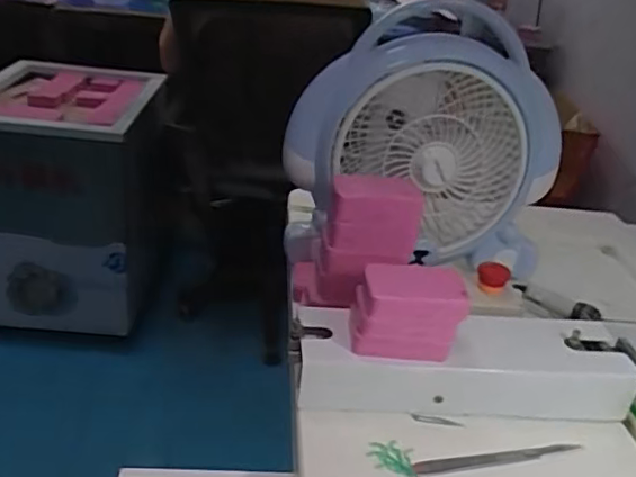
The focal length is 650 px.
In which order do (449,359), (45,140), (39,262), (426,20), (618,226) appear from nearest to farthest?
(449,359)
(426,20)
(618,226)
(45,140)
(39,262)

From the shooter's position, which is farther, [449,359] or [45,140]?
[45,140]

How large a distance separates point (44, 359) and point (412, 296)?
1.393 metres

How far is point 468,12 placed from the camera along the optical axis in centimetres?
59.3

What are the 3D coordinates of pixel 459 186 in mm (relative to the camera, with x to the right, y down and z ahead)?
(136, -50, 628)

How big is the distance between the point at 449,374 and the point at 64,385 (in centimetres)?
136.4

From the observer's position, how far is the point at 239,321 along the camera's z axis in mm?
1679

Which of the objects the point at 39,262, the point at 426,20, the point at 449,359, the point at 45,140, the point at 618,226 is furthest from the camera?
the point at 39,262

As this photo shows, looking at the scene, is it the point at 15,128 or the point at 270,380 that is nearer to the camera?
the point at 15,128

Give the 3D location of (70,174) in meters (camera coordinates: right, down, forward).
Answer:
(-0.544, -0.140, 1.415)

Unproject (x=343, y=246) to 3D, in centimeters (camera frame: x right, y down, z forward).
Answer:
(2.1, 0.7, 52.8)

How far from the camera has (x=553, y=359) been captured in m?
0.503

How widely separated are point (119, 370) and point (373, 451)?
50.76 inches

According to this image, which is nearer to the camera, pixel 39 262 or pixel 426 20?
pixel 426 20

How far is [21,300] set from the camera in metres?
1.562

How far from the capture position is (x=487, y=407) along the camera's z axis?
0.494 meters

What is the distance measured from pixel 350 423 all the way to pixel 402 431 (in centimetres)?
3.8

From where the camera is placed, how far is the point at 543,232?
816 mm

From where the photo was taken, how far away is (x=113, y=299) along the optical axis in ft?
5.164

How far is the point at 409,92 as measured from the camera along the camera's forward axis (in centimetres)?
60.7

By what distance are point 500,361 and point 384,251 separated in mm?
122

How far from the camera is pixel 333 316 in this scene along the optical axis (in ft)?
1.748

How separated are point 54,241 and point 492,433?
125.5 cm
